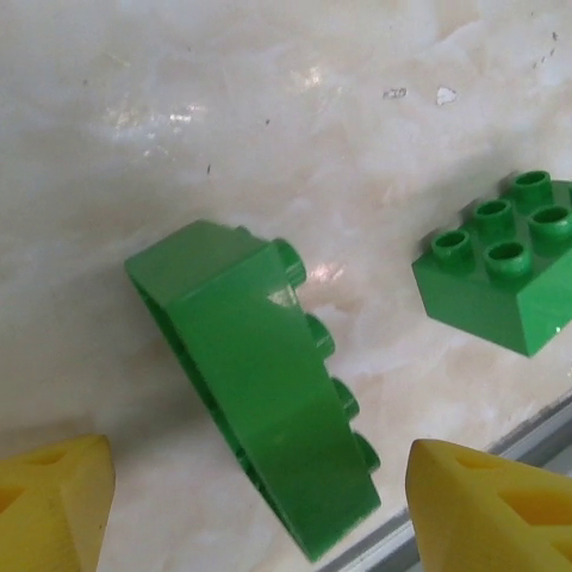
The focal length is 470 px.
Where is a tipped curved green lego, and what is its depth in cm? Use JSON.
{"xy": [241, 346], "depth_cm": 7.2}
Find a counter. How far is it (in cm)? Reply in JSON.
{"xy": [62, 179], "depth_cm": 8.4}
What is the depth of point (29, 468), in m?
0.075
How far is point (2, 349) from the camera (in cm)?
8.6
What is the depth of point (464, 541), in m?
0.070
